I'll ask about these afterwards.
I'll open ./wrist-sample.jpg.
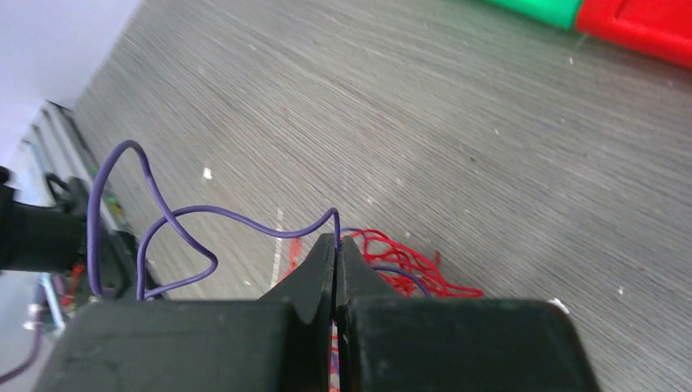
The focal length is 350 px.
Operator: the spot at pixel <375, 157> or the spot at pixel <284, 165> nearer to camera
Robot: the spot at pixel <375, 157>
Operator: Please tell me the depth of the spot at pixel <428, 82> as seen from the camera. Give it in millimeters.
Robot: approx. 232 mm
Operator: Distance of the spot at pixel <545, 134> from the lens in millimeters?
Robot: approx. 189 mm
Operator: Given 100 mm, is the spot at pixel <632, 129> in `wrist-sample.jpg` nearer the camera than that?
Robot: no
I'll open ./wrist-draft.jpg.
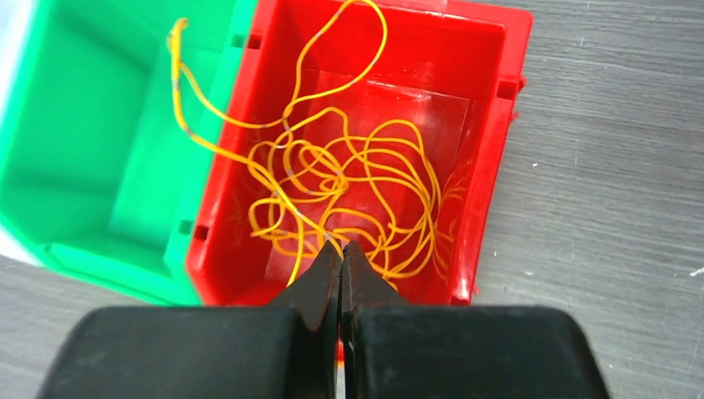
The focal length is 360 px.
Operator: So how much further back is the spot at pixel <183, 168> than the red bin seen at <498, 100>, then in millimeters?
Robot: approx. 102 mm
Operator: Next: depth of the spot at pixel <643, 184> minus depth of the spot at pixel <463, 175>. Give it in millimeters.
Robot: approx. 42 mm
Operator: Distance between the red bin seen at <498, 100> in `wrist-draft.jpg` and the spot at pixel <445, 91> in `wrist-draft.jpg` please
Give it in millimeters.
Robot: approx. 75 mm
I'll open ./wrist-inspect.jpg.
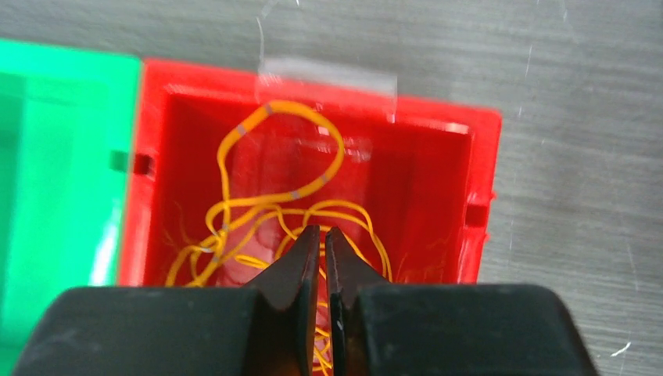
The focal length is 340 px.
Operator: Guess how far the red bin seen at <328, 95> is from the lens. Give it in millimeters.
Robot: approx. 114 mm
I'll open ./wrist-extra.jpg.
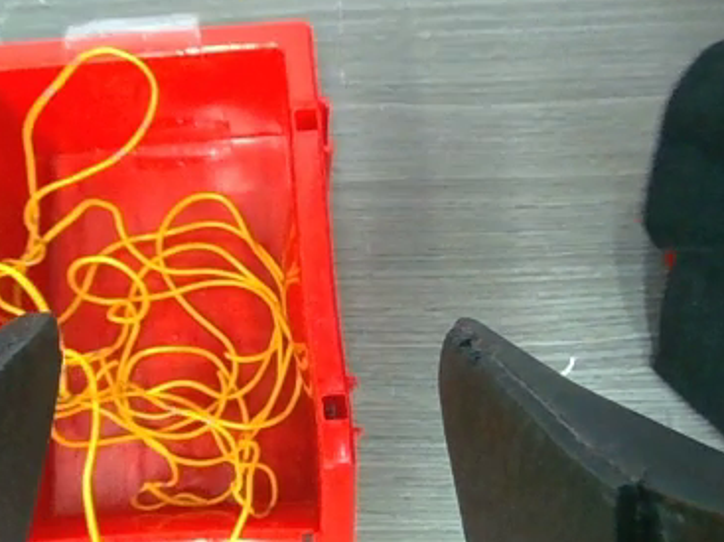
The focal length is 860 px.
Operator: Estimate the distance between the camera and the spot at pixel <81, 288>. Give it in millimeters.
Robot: approx. 319 mm
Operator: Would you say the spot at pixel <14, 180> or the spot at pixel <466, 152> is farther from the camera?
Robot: the spot at pixel <466, 152>
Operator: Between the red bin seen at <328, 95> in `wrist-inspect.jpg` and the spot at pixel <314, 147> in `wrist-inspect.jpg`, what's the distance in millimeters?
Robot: approx. 71 mm
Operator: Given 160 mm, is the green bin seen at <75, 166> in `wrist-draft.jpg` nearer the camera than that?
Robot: no
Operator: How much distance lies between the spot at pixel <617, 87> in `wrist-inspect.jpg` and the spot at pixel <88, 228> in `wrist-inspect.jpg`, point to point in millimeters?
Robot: approx. 305 mm
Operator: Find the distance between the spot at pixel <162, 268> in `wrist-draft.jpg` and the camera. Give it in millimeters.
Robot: approx. 207 mm
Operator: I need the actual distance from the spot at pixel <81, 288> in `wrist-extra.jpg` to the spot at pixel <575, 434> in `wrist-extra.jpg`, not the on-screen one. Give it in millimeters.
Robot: approx. 259 mm
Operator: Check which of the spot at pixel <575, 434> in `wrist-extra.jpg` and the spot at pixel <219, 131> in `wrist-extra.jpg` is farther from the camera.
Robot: the spot at pixel <219, 131> in `wrist-extra.jpg`
